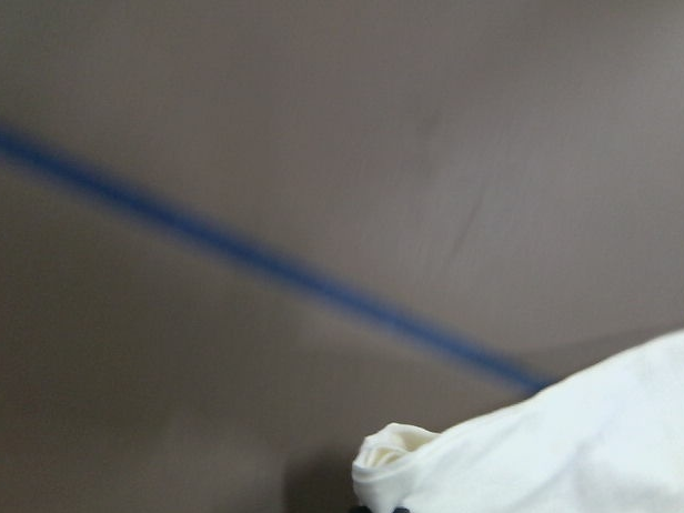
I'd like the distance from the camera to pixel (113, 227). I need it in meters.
Approximately 0.200 m
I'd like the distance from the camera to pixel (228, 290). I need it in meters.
Approximately 0.208 m
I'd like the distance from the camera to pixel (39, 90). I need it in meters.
Approximately 0.205 m
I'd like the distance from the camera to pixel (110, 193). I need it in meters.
Approximately 0.203 m
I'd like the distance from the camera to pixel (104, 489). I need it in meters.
Approximately 0.176 m
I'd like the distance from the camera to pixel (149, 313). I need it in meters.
Approximately 0.196 m
